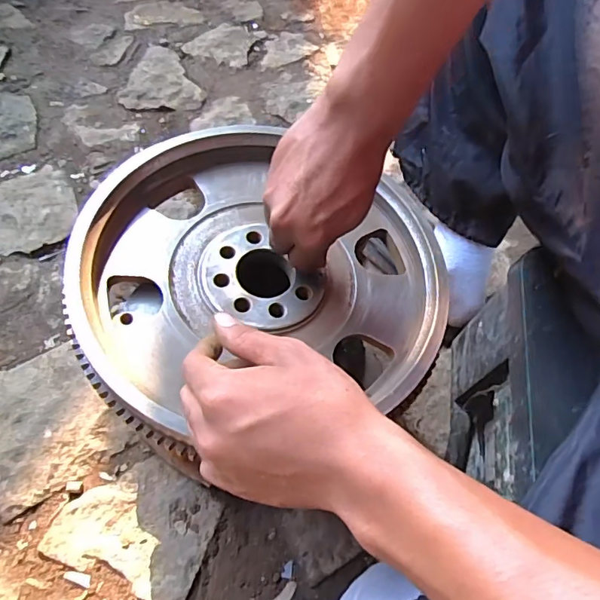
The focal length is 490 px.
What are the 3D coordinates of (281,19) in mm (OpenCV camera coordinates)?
(-41, -620, 1082)

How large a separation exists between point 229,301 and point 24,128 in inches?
27.25

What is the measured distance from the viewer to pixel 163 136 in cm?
89.9

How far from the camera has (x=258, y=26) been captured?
41.83 inches

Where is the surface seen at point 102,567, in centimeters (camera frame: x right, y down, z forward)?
(-22.0, 29.8, 54.4)

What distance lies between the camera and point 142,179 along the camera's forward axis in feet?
1.442

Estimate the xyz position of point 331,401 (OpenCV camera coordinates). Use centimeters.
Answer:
(1.6, 5.1, 24.8)

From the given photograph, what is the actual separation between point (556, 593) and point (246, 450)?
142 mm

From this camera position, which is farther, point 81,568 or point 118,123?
point 118,123

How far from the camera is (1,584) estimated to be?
53.2cm

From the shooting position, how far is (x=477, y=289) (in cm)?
62.0

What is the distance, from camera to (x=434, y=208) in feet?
1.954

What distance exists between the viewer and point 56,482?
58.0 centimetres

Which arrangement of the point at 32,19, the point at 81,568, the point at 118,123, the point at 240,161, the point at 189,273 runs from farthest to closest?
the point at 32,19 → the point at 118,123 → the point at 81,568 → the point at 240,161 → the point at 189,273

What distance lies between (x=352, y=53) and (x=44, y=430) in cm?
54.8

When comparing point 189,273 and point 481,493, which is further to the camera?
point 189,273

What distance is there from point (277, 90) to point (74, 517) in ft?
2.598

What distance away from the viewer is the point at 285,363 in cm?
26.4

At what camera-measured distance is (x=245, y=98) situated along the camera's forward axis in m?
0.945

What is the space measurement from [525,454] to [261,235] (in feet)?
0.951

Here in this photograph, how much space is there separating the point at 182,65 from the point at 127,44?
0.114 metres

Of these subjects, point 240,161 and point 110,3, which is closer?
point 240,161

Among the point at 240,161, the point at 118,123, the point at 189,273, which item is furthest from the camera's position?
the point at 118,123
